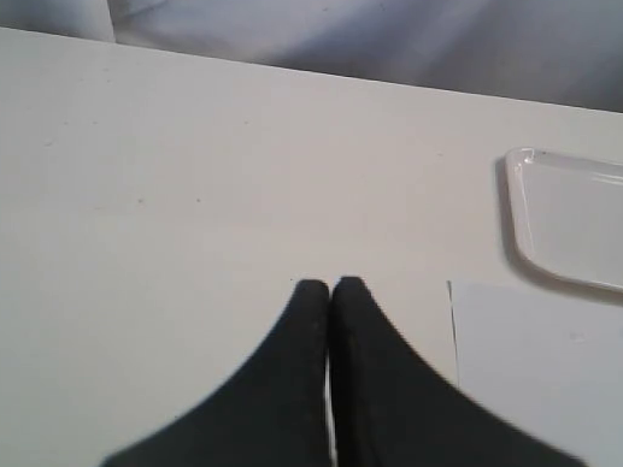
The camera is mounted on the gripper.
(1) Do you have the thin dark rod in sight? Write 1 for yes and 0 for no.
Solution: 0
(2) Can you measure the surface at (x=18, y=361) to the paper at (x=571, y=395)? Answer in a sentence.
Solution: The segment joining the surface at (x=18, y=361) and the paper at (x=571, y=395) has a length of 31.6 centimetres.
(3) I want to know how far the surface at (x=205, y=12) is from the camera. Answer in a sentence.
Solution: In camera coordinates, the surface at (x=205, y=12) has a depth of 89.7 centimetres.
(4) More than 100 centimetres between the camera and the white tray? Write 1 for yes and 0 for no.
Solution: 0
